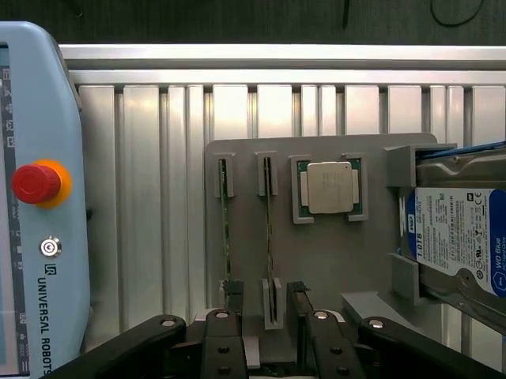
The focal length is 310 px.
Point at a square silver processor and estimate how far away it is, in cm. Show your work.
Position in the image: (329, 178)
Opposite edges: (329, 162), (331, 213)
Size in the image = √((331 − 329)² + (213 − 162)²) = 51 px
Real size ≈ 4.3 cm
Distance from the camera = focal length × real size ÷ size in the image = 310 × 4.3 ÷ 51 = 26.1 cm
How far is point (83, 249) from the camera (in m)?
0.246
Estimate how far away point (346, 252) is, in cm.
27.7
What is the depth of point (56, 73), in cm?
23.7
